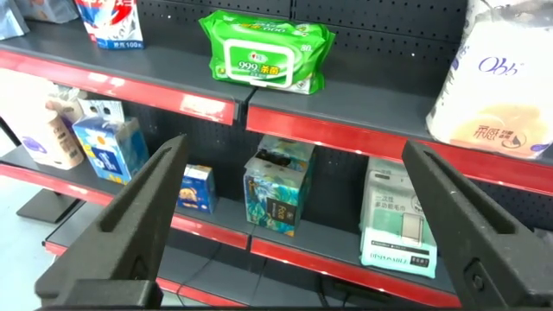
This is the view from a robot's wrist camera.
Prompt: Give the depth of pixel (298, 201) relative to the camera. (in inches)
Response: around 24.6 inches

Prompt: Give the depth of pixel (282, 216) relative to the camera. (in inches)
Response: around 26.4 inches

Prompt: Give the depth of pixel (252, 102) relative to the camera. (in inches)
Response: around 18.1 inches

